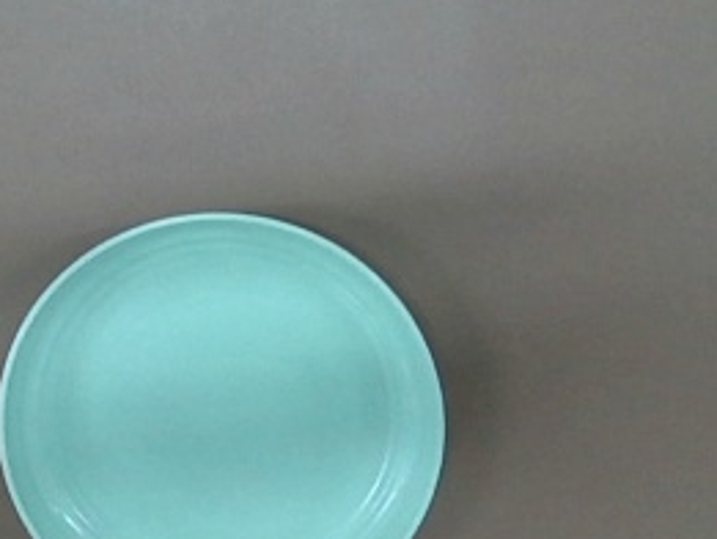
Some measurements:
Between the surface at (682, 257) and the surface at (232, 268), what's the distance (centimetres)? 20.4 centimetres.
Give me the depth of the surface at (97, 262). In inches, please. 17.8 inches.
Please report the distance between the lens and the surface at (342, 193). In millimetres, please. 477 millimetres.
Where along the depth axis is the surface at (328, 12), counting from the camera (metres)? 0.462 metres.
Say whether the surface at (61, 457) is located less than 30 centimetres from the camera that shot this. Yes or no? No.
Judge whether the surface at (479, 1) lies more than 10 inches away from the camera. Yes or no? Yes.
